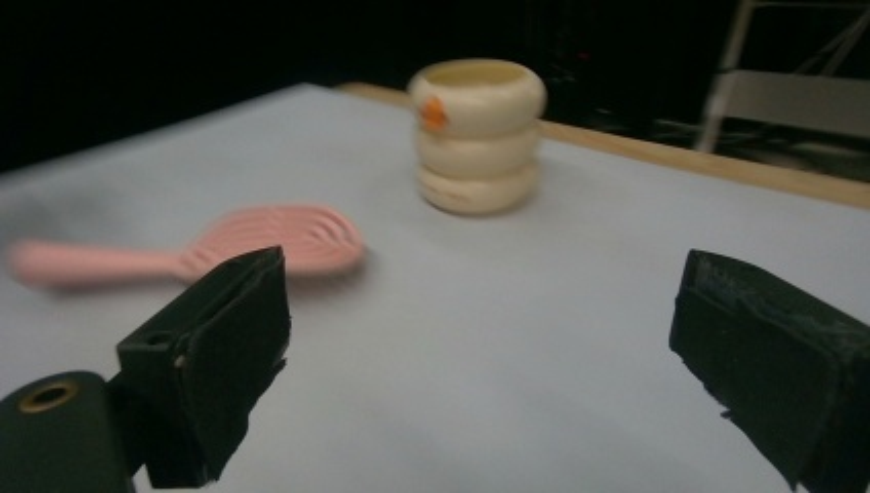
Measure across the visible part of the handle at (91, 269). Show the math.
Physical size ≈ 2.6 cm
Edges: (90, 286), (93, 247)
Size in pixels = √((93 − 90)² + (286 − 247)²) = 39 px
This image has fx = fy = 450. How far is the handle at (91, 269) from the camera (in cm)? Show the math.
Depth = focal length × physical size ÷ size in pixels = 450 × 2.6 ÷ 39 = 30.0 cm
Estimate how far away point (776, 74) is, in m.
1.348
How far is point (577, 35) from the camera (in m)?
1.899
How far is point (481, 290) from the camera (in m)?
0.283
